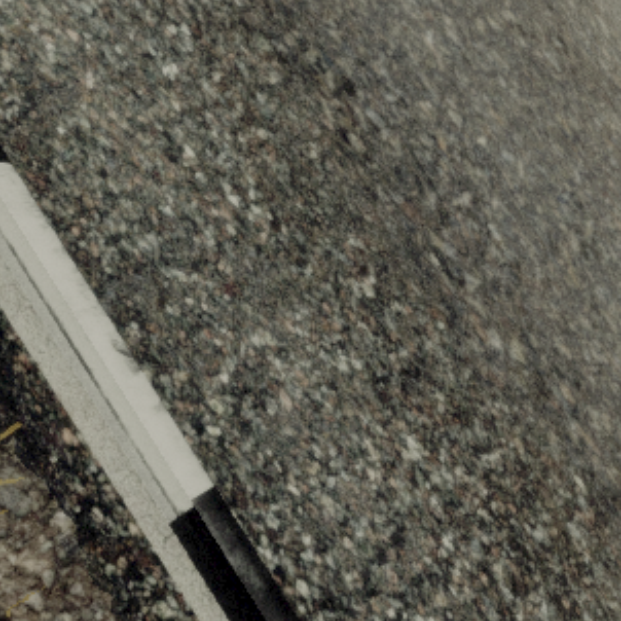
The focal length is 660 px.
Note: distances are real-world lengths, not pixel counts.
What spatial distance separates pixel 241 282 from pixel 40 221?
1.11 metres

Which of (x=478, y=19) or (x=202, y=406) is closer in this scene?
(x=202, y=406)

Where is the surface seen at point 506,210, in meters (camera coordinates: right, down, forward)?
(1.08, -0.53, 3.56)

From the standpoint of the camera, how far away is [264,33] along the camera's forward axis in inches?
135

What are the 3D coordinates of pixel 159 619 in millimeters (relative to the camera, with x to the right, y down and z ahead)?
(-519, 1084, 2245)

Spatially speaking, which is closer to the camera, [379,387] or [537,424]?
[379,387]

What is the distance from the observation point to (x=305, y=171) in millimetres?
3177

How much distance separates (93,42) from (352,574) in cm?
251

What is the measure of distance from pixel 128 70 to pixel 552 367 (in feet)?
7.91

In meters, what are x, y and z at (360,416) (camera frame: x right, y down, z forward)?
(0.22, 0.46, 2.75)

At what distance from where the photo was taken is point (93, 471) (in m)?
2.34

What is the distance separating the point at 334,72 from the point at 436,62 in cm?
72

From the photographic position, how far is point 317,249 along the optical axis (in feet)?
9.90

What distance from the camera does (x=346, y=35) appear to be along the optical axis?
365 centimetres

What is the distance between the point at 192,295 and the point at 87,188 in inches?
23.4

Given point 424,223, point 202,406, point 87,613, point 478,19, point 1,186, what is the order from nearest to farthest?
point 1,186 → point 87,613 → point 202,406 → point 424,223 → point 478,19

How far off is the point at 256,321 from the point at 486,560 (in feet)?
4.60

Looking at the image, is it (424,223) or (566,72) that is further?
(566,72)

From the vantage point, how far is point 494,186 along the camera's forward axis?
11.8 feet

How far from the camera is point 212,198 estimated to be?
294 centimetres

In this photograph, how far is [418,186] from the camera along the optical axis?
3397mm

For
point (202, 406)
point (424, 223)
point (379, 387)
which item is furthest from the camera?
point (424, 223)

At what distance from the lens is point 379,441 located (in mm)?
2727
